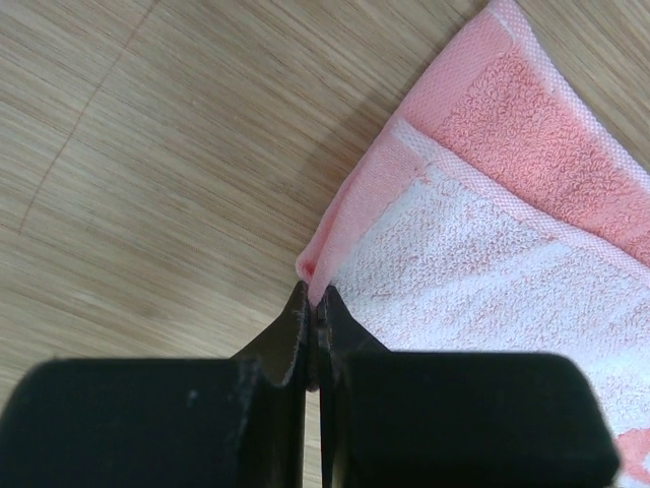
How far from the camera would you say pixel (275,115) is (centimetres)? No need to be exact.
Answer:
roughly 12 cm
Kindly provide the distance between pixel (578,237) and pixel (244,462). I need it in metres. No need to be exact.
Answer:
roughly 0.15 m
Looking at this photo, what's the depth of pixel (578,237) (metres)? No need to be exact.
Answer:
roughly 0.15 m
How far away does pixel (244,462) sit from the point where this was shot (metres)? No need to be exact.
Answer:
roughly 0.04 m
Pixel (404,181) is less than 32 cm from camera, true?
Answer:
yes
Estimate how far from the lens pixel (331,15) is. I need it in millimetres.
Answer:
roughly 114 mm
